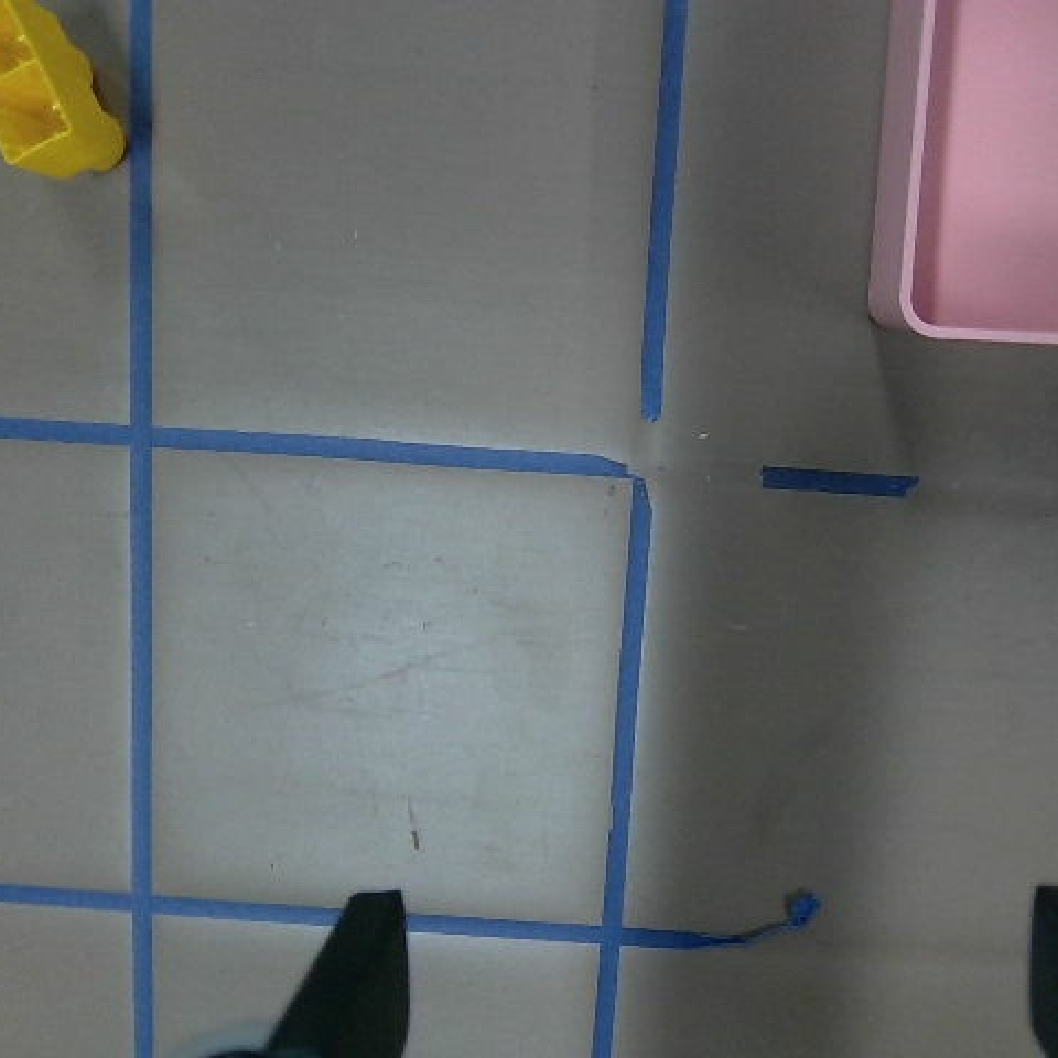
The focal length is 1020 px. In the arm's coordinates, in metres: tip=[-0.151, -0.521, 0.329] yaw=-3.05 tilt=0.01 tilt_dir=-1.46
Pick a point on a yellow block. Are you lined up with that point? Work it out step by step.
Yellow block: pixel (34, 87)
Spot straight below the gripper: (676, 581)
Offset right in the picture ≈ -0.265 m
Offset up in the picture ≈ 0.219 m
Picture right, in the arm's axes = (cos(yaw), sin(yaw)) = (cos(-3.05), sin(-3.05)) = (-0.996, -0.091)
Picture up, in the arm's axes = (-sin(yaw), cos(yaw)) = (0.091, -0.996)
Move = offset right × picture right + offset up × picture up = -0.265 × (-0.996, -0.091) + 0.219 × (0.091, -0.996) = (0.284, -0.194) m
New position = tip + move = (-0.151, -0.521) + (0.284, -0.194) = (0.133, -0.715) m
Length of the move = √(0.284² + (-0.194)²) = 0.344 m
Lined up (within 0.02 m)? 0.344 ≥ 0.02, so no
